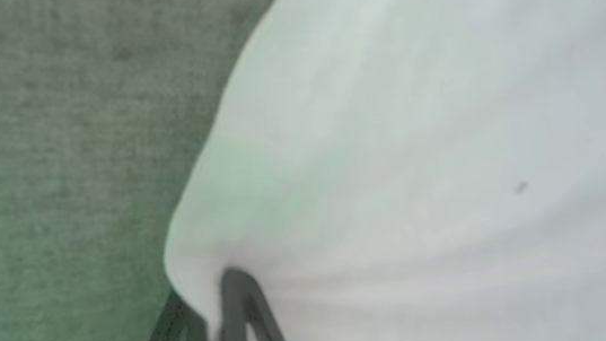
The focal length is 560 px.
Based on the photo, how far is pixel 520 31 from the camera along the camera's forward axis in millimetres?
99

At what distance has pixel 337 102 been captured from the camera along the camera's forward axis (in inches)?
3.47

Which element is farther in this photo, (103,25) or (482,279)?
(482,279)

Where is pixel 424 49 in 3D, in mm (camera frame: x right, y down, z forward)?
(19, -19, 92)

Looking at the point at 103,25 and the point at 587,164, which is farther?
the point at 587,164

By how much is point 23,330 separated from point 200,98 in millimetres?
45

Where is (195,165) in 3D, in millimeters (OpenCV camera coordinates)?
(-16, -1, 82)

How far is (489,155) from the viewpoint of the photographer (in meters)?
0.104

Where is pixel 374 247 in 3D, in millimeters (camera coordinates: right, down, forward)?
(12, 14, 99)

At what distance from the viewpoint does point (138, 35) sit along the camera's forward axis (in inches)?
2.91

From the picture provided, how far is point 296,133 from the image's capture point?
8.7 centimetres

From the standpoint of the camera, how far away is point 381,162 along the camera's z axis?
3.73 inches

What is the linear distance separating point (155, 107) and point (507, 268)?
76 millimetres

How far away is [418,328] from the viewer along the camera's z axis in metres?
0.109

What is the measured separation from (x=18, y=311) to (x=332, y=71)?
6.0cm

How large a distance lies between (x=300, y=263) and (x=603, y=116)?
6.4cm

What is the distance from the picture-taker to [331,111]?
8.8 cm

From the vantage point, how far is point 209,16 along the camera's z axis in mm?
77

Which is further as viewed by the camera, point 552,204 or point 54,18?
point 552,204

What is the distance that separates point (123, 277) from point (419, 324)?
0.058 metres

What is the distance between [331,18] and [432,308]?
0.059 meters
